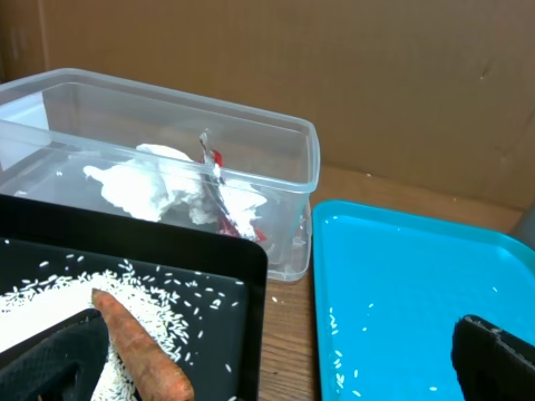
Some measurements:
The TCP must translate sideways to align with the black tray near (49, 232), by 20.6 cm to the left.
For a straight-on approach to the orange-brown stick, shift the end effector 7.1 cm to the left and 12.1 cm down.
For the fingertips to be even with the orange-brown stick, the arm must advance 7.5 cm.
The gripper's remaining advance to be level with the black tray is 20.2 cm.
